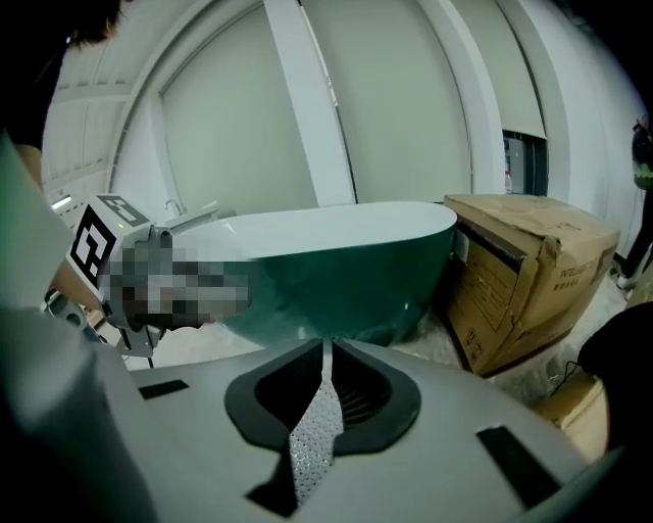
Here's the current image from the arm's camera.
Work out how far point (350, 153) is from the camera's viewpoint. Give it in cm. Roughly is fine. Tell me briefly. It's roughly 77 centimeters from the lens.
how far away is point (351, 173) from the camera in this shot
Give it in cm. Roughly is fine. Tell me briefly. Roughly 80 centimeters.
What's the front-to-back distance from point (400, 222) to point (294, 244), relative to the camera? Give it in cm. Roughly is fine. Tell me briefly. 25 centimeters farther.
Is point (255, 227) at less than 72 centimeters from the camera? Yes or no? No.
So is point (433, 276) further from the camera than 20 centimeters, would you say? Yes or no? Yes.
